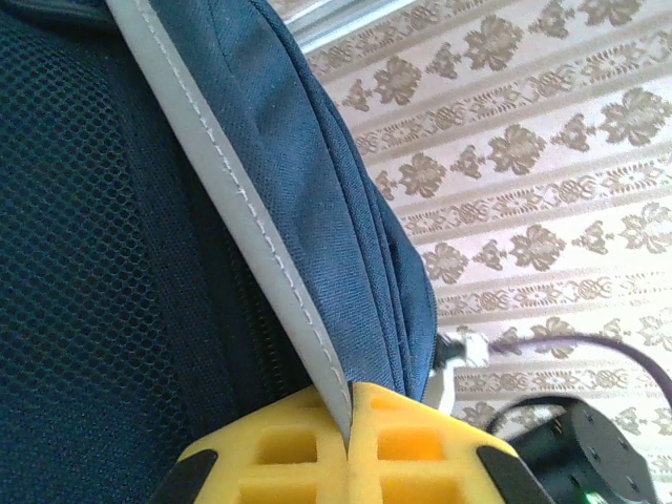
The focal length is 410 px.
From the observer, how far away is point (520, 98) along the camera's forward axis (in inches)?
20.97

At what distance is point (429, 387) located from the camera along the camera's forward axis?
260mm

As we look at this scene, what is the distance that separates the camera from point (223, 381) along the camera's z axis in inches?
3.43

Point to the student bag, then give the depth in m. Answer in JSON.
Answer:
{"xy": [95, 231], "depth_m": 0.084}

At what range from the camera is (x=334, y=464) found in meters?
0.061

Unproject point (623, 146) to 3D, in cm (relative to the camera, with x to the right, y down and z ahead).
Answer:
(35.1, -13.2, 50.1)

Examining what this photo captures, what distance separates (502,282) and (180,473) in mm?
614

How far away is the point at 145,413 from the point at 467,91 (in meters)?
0.579

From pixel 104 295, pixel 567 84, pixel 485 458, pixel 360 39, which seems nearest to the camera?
pixel 485 458

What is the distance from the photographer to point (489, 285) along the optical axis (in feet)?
2.039

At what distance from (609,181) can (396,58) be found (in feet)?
1.083

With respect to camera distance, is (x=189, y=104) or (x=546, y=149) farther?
(x=546, y=149)

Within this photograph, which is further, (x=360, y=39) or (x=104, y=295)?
(x=360, y=39)

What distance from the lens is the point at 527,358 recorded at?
0.630m

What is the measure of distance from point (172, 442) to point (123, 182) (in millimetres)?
56

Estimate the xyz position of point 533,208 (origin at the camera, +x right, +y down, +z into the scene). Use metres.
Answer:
(0.269, -0.061, 0.565)

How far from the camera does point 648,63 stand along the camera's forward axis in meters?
0.469

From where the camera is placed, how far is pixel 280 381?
8.7 centimetres
